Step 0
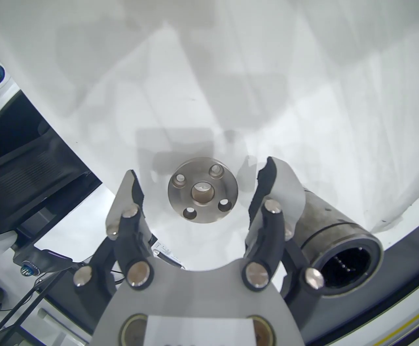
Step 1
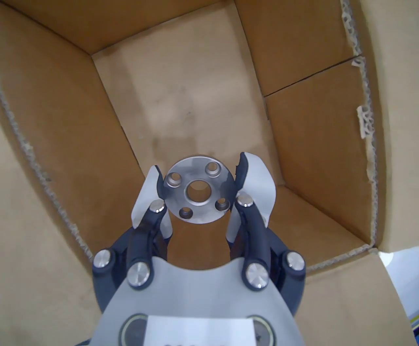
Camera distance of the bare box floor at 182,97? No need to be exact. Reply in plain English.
The bare box floor at 182,97 is at a depth of 23 cm.
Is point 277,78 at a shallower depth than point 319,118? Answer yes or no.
no
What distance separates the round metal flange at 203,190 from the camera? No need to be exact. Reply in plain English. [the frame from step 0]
The round metal flange at 203,190 appears at a camera distance of 12 cm.
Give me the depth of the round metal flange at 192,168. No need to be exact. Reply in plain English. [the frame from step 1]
The distance between the lens and the round metal flange at 192,168 is 11 cm.
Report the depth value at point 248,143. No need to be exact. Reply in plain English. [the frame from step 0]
The estimated depth of point 248,143 from the camera is 13 cm.
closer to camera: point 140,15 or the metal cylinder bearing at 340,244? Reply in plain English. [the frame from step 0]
When point 140,15 and the metal cylinder bearing at 340,244 are compared by distance to the camera, the closer is the metal cylinder bearing at 340,244.
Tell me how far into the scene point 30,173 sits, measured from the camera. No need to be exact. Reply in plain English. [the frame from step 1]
The range from the camera to point 30,173 is 11 cm.
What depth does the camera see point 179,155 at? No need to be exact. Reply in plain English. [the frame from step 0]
Point 179,155 is at a depth of 14 cm.
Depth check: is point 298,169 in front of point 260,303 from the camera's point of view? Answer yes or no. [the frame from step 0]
no
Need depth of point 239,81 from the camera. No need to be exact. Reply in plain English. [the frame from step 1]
Point 239,81 is at a depth of 22 cm.
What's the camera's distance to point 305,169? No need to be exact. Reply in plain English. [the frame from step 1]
Point 305,169 appears at a camera distance of 19 cm.
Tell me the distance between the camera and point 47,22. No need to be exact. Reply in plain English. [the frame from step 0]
The depth at point 47,22 is 11 cm.
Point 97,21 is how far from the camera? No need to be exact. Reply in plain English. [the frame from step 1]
Looking through the camera, point 97,21 is about 16 cm away.
